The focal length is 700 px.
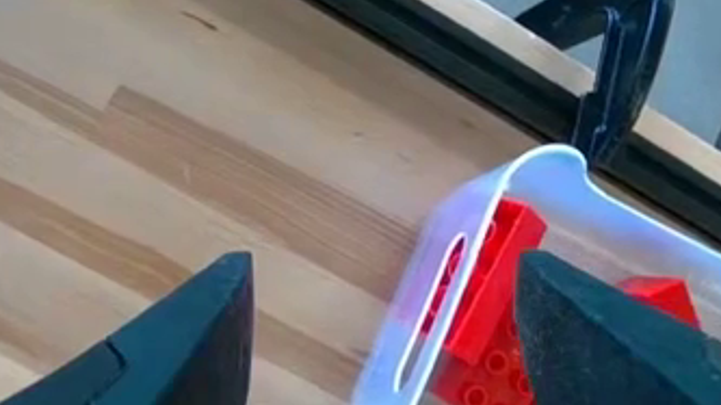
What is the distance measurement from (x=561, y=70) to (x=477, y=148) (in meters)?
0.051

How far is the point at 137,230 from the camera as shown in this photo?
28.1 centimetres

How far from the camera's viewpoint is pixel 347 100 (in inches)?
12.09

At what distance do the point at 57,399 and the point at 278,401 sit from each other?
0.242m

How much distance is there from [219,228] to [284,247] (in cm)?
2.9

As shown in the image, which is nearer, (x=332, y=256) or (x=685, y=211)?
(x=332, y=256)

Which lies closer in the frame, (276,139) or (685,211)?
(276,139)

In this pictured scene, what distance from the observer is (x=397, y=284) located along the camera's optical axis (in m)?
0.311

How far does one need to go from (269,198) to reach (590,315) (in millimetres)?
224

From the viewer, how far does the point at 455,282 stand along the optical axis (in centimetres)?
23.8

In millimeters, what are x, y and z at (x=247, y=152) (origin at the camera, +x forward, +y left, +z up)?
(295, 48, 21)

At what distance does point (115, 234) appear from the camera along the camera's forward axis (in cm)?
27.9

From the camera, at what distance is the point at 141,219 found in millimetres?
282

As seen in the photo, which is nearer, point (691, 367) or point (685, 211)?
point (691, 367)

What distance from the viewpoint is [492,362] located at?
0.293 meters

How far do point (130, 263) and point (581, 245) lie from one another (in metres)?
0.200

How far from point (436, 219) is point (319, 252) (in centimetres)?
5.4

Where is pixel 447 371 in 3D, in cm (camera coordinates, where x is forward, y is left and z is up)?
(30.2, -3.6, -7.1)

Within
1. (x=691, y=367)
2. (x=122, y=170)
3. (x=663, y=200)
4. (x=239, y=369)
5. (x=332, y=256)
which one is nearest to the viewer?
(x=691, y=367)

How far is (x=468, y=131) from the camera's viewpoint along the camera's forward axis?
0.320 metres

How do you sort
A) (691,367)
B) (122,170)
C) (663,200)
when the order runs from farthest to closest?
(663,200) → (122,170) → (691,367)

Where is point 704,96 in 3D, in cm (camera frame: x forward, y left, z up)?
(131.3, -63.3, 19.7)

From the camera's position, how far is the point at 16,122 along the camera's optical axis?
26.9cm
